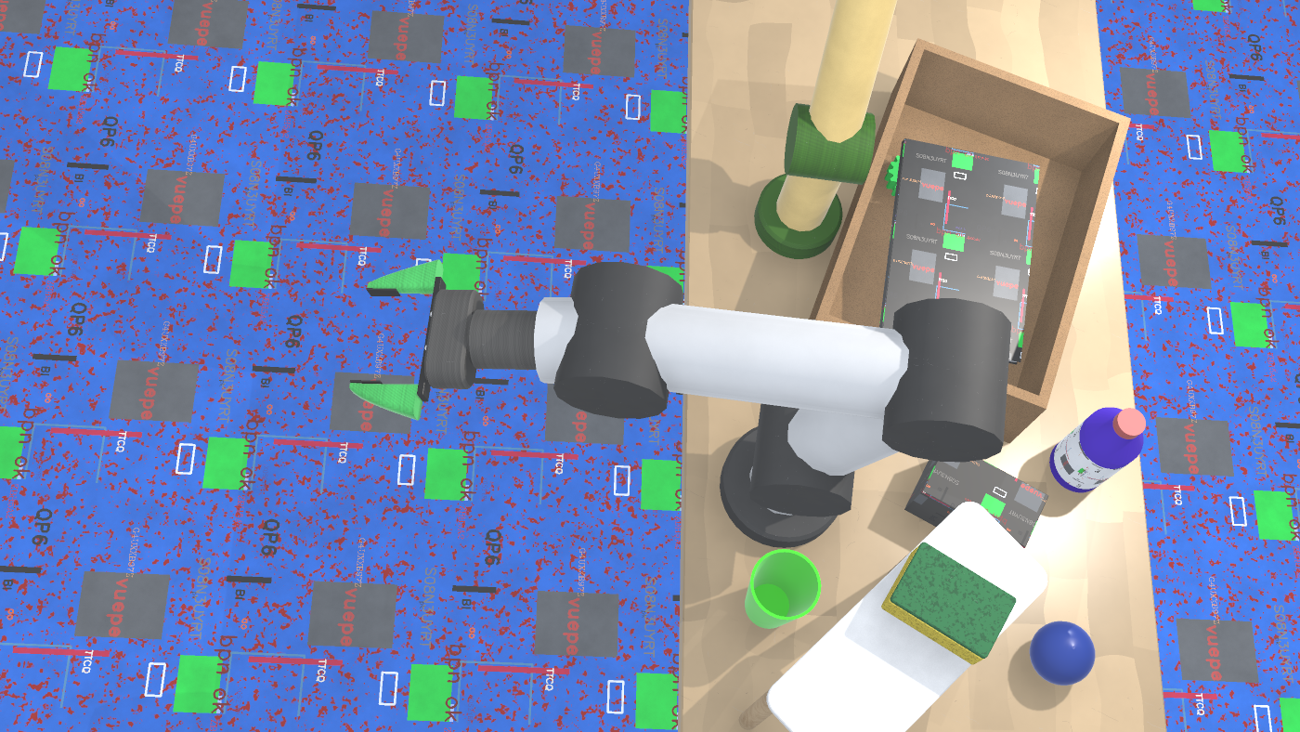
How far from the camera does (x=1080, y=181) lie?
5.962 feet

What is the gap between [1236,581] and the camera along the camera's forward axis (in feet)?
8.152

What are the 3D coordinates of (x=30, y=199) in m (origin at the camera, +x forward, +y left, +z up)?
(2.507, 1.029, 0.277)

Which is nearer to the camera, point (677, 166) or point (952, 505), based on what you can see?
point (952, 505)

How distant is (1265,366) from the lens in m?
2.629

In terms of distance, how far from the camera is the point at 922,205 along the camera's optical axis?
170.9 centimetres

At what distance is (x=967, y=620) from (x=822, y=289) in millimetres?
479

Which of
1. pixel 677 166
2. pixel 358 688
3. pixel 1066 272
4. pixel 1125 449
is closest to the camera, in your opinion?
pixel 1125 449

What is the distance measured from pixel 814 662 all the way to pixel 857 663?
0.039 meters

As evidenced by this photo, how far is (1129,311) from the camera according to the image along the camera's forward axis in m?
2.640

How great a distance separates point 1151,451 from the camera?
2.551 metres

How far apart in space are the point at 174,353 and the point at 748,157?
3.666ft

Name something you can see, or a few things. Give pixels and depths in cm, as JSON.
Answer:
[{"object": "ball", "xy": [1062, 653], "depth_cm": 155.6}, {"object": "book", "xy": [961, 232], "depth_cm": 170.8}]

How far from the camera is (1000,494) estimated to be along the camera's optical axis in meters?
1.599

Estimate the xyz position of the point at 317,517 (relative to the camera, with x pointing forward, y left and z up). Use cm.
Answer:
(236.8, 52.2, -23.8)

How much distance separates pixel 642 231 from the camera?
2600mm

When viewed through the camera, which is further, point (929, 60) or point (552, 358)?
point (929, 60)

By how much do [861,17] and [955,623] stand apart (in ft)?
1.907
